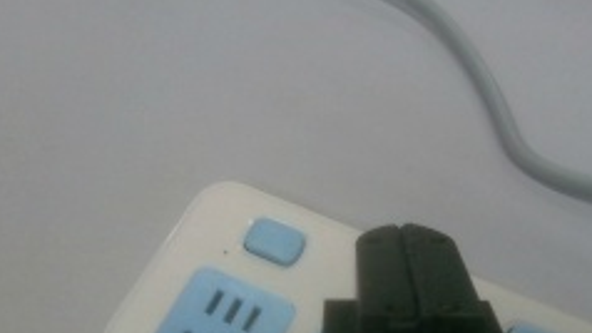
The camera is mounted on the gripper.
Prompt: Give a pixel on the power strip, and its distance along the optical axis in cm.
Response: (225,321), 15.7 centimeters

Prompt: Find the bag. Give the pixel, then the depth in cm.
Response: I'd need a view that shows the bag, and this one doesn't.

